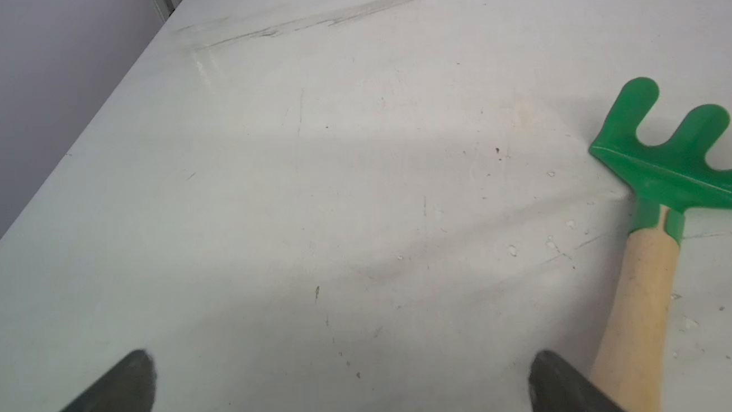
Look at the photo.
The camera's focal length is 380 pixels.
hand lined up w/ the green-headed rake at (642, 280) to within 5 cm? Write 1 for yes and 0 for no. 0
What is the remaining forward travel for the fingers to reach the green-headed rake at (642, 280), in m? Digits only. 0.048
